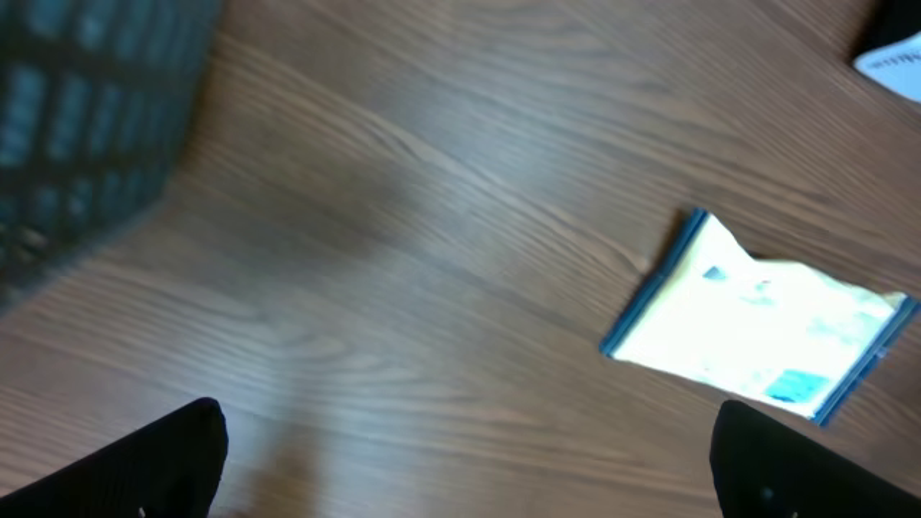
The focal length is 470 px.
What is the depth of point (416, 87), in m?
0.318
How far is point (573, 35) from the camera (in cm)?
32.9
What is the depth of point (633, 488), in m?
0.440
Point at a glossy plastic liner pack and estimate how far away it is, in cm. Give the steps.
Location: (743, 323)
Edges: (731, 392), (786, 261)
Size in pixels = sqrt((786 - 731)^2 + (392 - 261)^2) = 142 px
Real size: about 12.5 cm
Depth = focal length * real size / size in pixels = 470 * 12.5 / 142 = 41.4 cm
